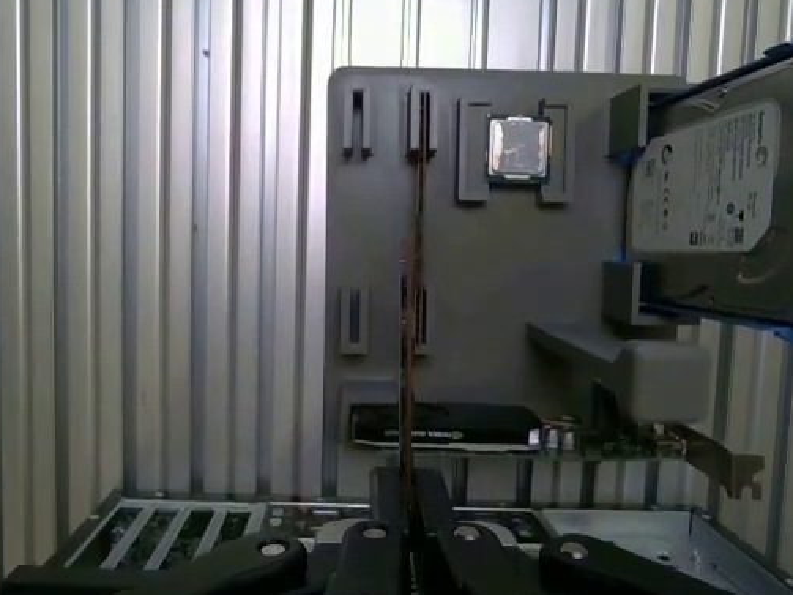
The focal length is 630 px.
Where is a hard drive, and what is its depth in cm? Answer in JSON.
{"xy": [716, 199], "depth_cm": 27.1}
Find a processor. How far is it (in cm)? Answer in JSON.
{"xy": [519, 149], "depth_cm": 33.9}
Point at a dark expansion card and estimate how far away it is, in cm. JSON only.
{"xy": [448, 423], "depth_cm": 29.2}
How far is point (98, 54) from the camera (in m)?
0.345
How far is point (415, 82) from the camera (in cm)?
34.6
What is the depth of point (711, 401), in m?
0.373
